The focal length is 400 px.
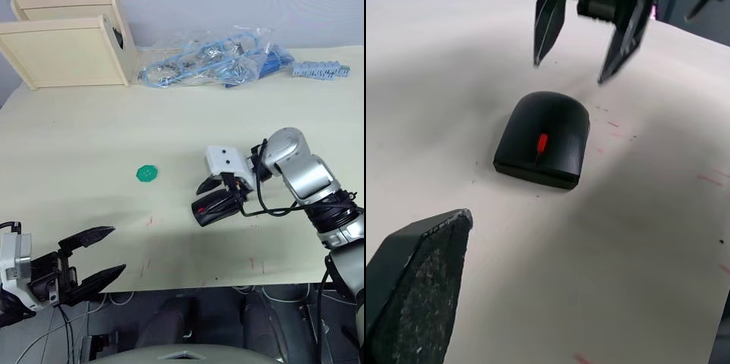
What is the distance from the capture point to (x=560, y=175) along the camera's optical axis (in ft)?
0.846

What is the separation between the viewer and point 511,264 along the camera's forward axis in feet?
0.658

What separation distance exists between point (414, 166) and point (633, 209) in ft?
0.468

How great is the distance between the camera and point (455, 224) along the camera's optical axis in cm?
9.3

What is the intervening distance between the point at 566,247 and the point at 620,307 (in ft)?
0.150

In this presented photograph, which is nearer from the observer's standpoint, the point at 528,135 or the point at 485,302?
the point at 485,302

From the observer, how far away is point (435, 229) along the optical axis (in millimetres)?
82

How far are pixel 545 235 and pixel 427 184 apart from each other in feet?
0.258

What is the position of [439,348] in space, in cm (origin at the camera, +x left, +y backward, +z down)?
(2.2, -8.0, 3.3)

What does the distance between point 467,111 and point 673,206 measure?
17.8cm

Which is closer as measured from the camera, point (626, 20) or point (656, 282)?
point (656, 282)

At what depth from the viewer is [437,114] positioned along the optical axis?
1.018ft

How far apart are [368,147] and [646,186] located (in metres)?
0.191

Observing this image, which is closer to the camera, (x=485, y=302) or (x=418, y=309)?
(x=418, y=309)

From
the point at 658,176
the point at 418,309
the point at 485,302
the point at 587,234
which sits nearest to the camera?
the point at 418,309

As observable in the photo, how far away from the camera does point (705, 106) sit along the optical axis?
43.6 centimetres

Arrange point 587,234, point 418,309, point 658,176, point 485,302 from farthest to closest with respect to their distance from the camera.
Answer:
point 658,176, point 587,234, point 485,302, point 418,309

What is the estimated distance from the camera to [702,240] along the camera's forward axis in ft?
0.800

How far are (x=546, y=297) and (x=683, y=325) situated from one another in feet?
0.224

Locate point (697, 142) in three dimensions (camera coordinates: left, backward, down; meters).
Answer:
(-0.140, -0.358, -0.037)

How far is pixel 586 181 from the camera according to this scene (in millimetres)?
274

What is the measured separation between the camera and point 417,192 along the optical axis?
0.766 ft

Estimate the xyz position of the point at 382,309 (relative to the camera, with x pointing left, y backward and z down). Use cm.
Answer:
(2.4, -6.0, 1.9)
